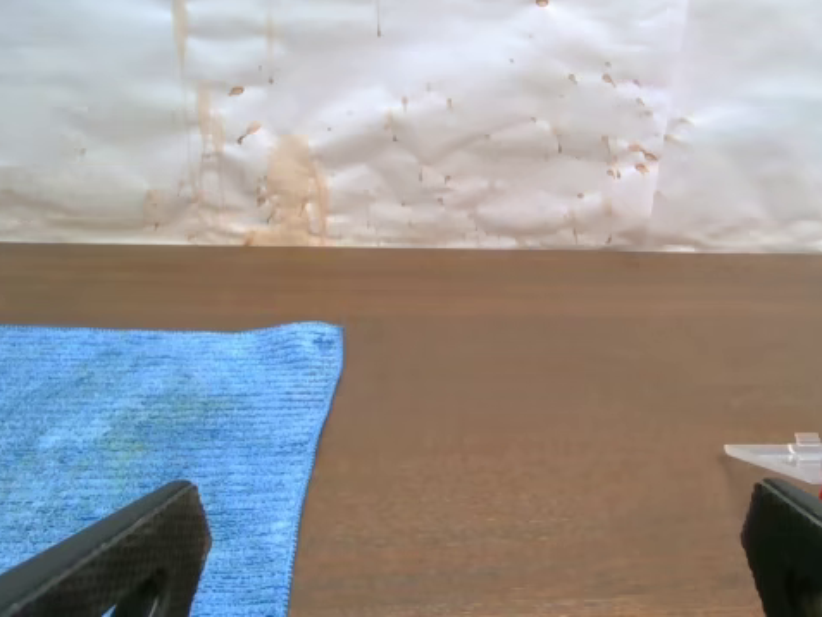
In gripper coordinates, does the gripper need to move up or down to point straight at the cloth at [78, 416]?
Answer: In the gripper's frame, pointing straight at the cloth at [78, 416] requires the gripper to move down.
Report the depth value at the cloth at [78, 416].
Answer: Seen from the camera, the cloth lies at a depth of 35.2 cm.
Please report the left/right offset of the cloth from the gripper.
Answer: Centering the tool tip on the cloth calls for a sideways translation of 25.7 cm to the left.
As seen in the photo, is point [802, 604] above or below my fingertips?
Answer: In the photo, point [802, 604] is below the fingertips.
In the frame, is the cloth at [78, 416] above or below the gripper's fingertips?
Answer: In the frame, the cloth at [78, 416] is above the gripper's fingertips.
